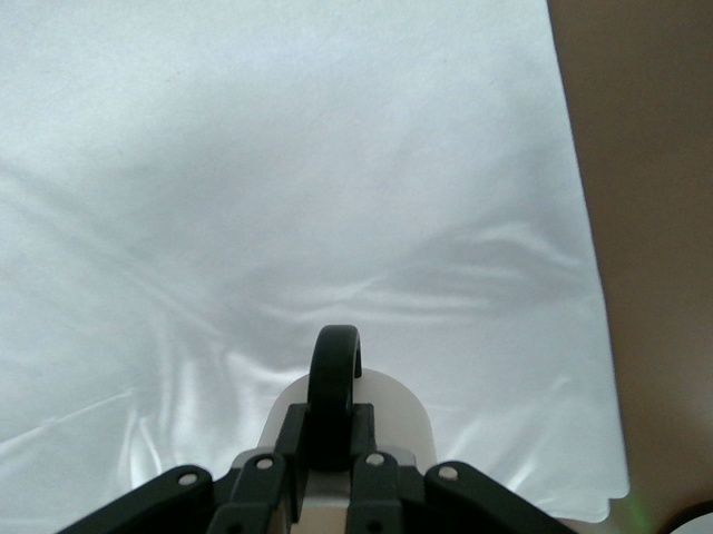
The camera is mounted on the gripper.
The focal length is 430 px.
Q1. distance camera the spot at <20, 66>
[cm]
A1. The spot at <20, 66> sits about 25.9 centimeters away.

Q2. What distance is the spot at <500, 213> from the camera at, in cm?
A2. 31.1 centimeters or so.

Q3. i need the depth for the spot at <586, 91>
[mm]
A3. Looks like 272 millimeters.

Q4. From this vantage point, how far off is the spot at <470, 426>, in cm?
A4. It's roughly 41.7 centimeters from the lens.

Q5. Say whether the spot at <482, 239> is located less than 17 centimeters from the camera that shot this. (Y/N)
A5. N

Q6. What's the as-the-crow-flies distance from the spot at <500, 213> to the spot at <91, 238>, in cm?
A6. That's roughly 30.0 centimeters.

